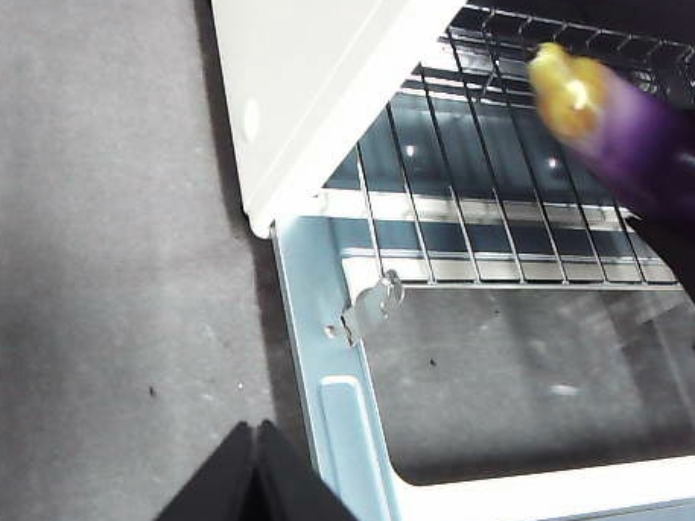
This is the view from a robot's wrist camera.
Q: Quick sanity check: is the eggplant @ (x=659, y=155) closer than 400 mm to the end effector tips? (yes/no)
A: yes
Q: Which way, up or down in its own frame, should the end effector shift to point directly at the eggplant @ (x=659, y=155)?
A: up
